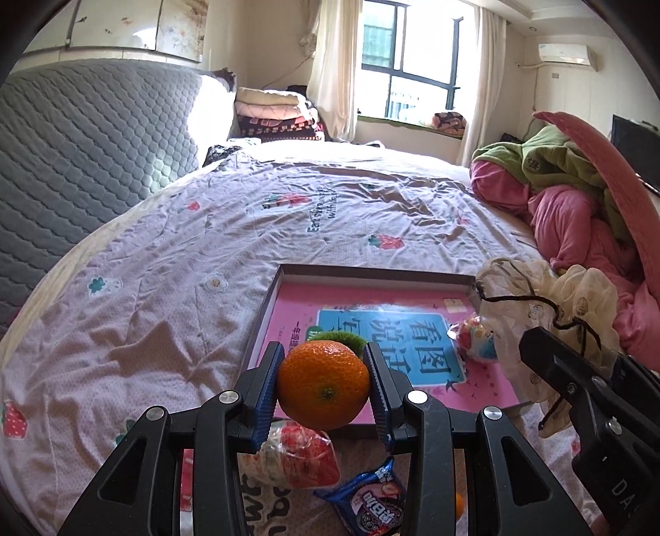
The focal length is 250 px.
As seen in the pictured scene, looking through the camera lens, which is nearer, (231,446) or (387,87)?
(231,446)

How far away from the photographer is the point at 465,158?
2.33 m

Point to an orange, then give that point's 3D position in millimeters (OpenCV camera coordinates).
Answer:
(324, 385), at (-1, 38, 89)

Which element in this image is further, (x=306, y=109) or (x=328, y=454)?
(x=306, y=109)

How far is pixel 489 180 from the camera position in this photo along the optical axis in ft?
2.54

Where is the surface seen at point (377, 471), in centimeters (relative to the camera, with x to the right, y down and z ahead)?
(3.8, 14.1, 14.9)

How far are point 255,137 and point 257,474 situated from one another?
1973 millimetres

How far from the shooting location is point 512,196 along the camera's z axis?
2.352ft

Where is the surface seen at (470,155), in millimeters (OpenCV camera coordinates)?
(1631, -1447, 2288)

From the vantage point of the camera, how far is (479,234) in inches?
21.29

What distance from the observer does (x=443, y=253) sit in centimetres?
46.8

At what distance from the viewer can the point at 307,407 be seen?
0.289ft

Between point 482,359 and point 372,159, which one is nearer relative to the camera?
point 482,359

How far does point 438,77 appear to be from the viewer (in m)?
2.38

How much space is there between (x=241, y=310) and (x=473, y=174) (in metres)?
1.03

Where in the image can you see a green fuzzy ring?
(344,339)

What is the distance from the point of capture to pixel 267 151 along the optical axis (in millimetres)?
1137

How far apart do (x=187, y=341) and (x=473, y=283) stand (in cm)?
41.2

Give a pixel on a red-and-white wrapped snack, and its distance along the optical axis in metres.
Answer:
(295, 457), 0.137 metres

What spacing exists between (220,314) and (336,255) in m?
0.22
